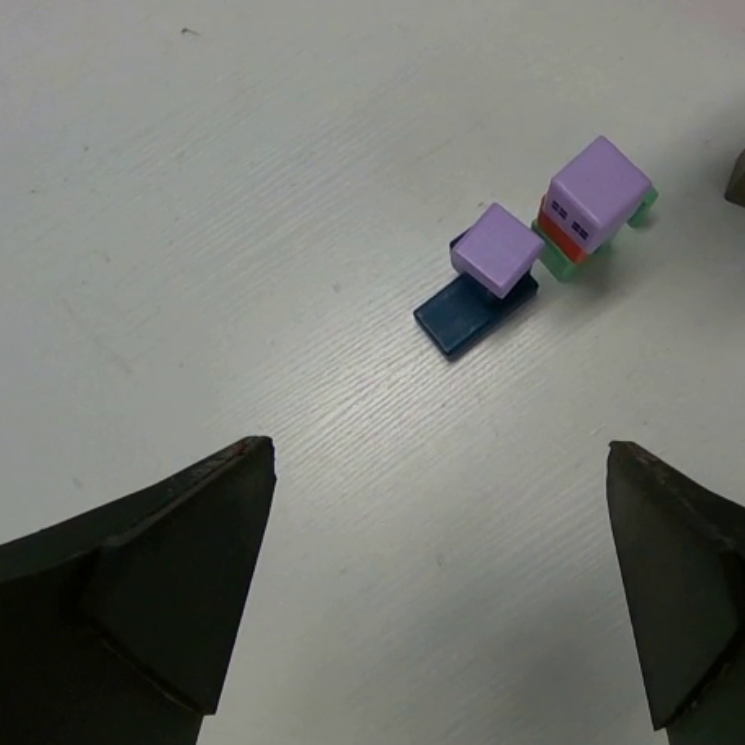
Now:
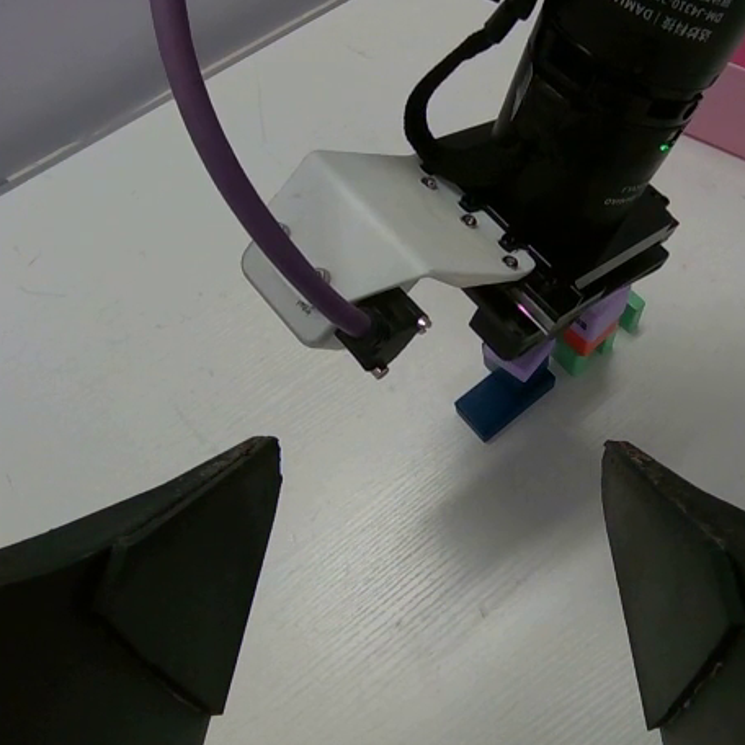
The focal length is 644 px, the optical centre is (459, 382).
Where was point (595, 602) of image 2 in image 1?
[568, 553]
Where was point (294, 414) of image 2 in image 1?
[215, 315]
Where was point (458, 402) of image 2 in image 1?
[418, 311]
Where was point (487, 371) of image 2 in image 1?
[454, 272]
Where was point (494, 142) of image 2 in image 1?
moved
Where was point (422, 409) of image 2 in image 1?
[373, 315]
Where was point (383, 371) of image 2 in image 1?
moved
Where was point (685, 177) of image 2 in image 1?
[723, 13]
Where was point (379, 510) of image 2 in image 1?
[321, 440]
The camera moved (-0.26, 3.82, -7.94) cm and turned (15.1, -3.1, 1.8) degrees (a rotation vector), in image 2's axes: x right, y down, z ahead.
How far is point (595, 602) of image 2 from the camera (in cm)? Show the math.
Same point in image 1: (568, 553)
Lens distortion: small
Without the rotation = (568, 553) rotated by (-15.1, 3.1, -1.8) degrees = (628, 752)
Shift in y = 752 − 602 = 150 px
Pixels from centre = 752 − 382 = 370 px
Depth = (focal length × move down − pixels from centre × move ahead) ÷ shift = (644 × 3.82 − 370 × (-7.94)) ÷ 150 = (2460.08 − (-2937.8)) ÷ 150 = 5397.88 ÷ 150 = 36.0 cm
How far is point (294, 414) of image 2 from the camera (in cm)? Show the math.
Same point in image 1: (215, 315)
Lens distortion: small
Without the rotation = (215, 315) rotated by (-15.1, 3.1, -1.8) degrees = (253, 493)
Shift in y = 493 − 414 = 79 px
Pixels from centre = 493 − 382 = 111 px
Depth = (focal length × move down − pixels from centre × move ahead) ÷ shift = (644 × 3.82 − 111 × (-7.94)) ÷ 79 = (2460.08 − (-881.34)) ÷ 79 = 3341.42 ÷ 79 = 42.3 cm
